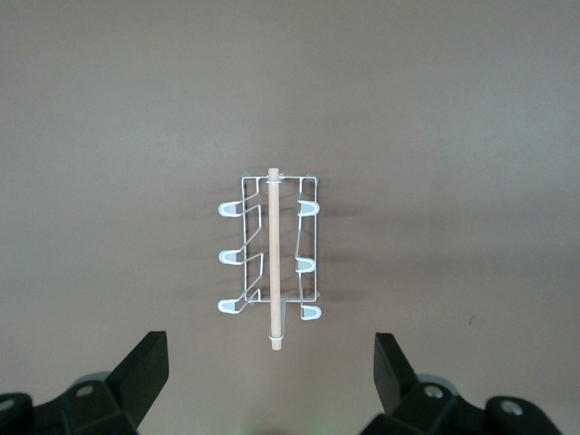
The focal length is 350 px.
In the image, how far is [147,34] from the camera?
1.969 ft

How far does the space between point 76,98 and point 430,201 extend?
65.8cm

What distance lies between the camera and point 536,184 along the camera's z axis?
2.051 ft

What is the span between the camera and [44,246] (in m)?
0.65

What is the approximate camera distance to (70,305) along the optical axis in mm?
670

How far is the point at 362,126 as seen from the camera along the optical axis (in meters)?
0.61

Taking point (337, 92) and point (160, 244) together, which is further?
point (160, 244)

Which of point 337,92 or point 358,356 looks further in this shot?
point 358,356

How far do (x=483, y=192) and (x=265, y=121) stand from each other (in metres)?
0.41

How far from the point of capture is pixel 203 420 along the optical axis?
0.70 m

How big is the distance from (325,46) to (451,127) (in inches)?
10.25

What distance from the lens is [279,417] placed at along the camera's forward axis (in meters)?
0.70

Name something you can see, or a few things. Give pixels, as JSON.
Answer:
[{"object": "cup holder", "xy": [270, 258]}]

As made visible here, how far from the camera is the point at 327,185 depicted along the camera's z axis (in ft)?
2.07

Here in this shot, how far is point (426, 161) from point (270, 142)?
10.98 inches

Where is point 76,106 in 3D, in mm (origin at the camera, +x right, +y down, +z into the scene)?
(-384, -204, 618)

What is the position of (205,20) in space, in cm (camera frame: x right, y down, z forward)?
(-15.0, -34.3, 59.5)

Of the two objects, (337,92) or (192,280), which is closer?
(337,92)
